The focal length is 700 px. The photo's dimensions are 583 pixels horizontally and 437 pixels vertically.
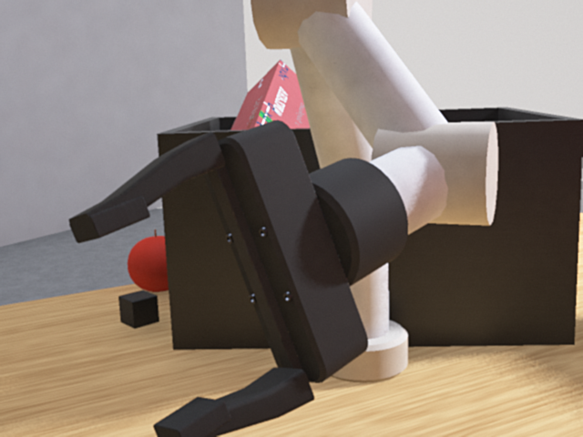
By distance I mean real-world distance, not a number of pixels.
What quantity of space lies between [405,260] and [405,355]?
0.095m

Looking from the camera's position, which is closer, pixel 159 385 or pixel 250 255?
pixel 250 255

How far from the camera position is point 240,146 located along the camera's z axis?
331 millimetres

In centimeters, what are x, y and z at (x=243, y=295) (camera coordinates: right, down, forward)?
(-4.8, 7.7, 69.6)

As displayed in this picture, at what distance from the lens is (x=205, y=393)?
609 millimetres

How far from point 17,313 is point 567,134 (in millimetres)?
651

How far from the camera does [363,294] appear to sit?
0.618 meters

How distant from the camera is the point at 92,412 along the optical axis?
581mm

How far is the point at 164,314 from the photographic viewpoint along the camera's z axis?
2.705 ft

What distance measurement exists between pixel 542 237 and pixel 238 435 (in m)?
0.344

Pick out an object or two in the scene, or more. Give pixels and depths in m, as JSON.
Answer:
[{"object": "cube", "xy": [138, 309], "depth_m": 0.778}]

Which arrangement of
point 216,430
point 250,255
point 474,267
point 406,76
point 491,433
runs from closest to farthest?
1. point 216,430
2. point 250,255
3. point 406,76
4. point 491,433
5. point 474,267

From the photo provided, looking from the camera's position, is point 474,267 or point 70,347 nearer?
point 474,267

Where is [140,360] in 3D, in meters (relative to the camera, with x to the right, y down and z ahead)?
(-0.148, 0.140, 0.687)

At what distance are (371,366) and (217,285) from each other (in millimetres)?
178

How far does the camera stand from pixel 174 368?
66.7 cm

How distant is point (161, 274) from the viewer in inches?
34.68

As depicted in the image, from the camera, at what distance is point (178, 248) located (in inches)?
27.21
